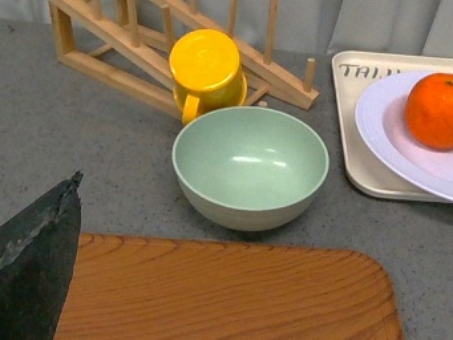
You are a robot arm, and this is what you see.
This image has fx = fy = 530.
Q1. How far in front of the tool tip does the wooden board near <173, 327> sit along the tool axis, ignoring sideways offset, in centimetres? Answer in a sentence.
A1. Looking down the gripper's axis, the fingertips are behind the wooden board near <173, 327> by 16.5 cm.

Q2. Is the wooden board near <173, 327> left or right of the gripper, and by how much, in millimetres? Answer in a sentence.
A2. The lateral shift required before the jaws line up with the wooden board near <173, 327> is 63 mm left.

